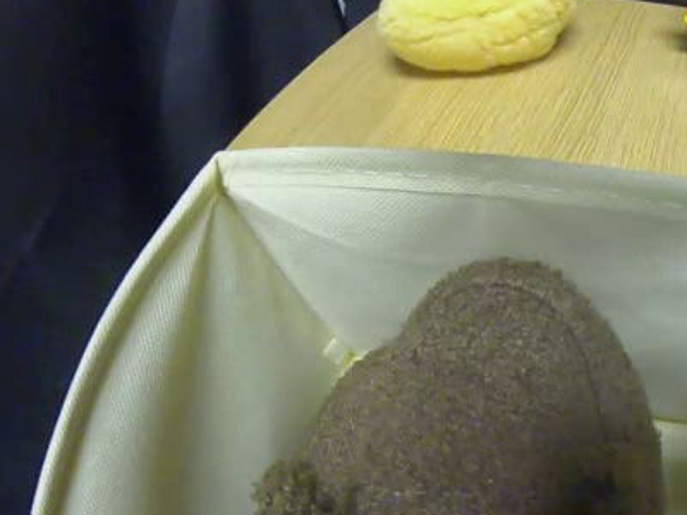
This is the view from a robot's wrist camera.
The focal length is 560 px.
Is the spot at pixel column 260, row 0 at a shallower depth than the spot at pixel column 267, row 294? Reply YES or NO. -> NO
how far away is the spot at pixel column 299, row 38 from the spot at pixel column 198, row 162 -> approximately 0.277 metres
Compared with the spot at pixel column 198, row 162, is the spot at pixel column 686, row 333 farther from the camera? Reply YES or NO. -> NO
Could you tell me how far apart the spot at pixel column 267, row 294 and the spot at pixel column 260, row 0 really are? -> approximately 0.782 metres
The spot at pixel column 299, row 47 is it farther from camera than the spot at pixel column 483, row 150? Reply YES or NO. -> YES
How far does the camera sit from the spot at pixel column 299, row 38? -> approximately 0.911 metres
